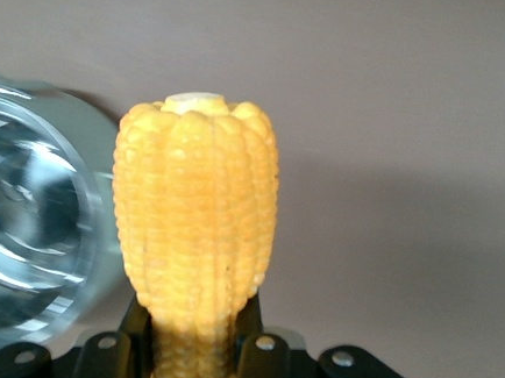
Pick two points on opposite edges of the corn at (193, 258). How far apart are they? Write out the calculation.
Actual span ≈ 4.2 cm
Endpoints: (123, 258), (268, 258)
Span in the image = 268 - 123 = 145 px
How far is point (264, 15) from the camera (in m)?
0.474
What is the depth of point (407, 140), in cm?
46.5
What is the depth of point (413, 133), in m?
0.464
